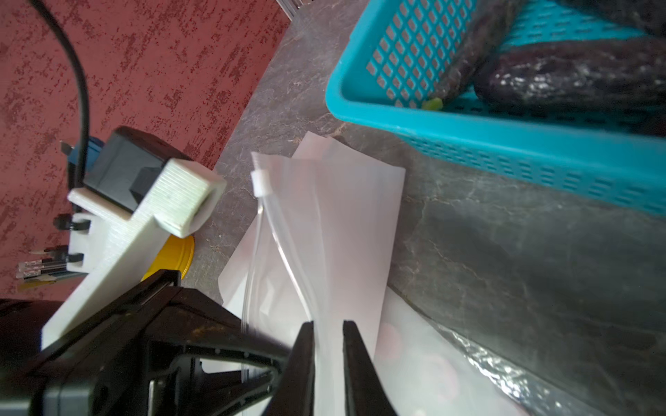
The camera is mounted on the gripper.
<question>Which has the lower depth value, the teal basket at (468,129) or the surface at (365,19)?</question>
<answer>The teal basket at (468,129)</answer>
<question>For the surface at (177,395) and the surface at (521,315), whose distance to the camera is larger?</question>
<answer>The surface at (521,315)</answer>
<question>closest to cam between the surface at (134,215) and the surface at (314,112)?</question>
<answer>The surface at (134,215)</answer>
